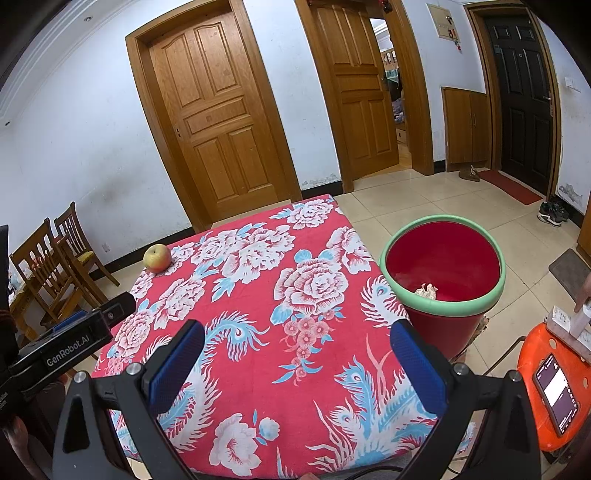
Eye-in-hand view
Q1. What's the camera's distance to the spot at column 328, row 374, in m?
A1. about 0.219 m

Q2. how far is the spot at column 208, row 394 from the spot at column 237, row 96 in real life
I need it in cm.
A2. about 193.3 cm

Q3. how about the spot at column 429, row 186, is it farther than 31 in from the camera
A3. yes

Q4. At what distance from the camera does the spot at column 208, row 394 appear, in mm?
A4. about 223 mm

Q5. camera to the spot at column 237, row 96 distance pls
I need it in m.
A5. about 1.444 m

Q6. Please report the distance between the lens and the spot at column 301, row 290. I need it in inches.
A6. about 13.1 in

